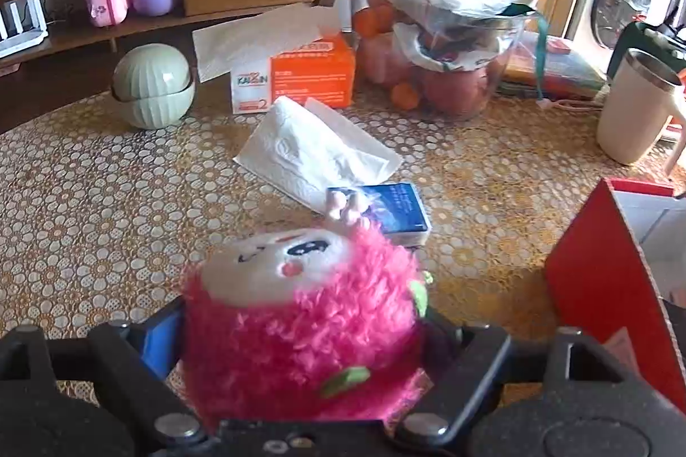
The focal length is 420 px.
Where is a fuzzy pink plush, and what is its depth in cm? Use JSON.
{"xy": [256, 362], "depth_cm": 10.5}
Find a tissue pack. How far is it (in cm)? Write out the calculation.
Location: (318, 70)
Opposite edges: (231, 77), (354, 70)
Apparent size = sqrt((354 - 231)^2 + (77 - 70)^2) = 123 px
True size: about 12.6 cm
Depth = focal length * true size / apparent size = 420 * 12.6 / 123 = 43.0 cm
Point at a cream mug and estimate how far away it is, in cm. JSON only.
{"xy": [646, 91], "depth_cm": 35.2}
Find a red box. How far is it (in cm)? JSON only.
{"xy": [601, 249], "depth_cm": 23.4}
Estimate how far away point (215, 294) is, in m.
0.12
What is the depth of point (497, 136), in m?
0.44
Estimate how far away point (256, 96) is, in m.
0.43
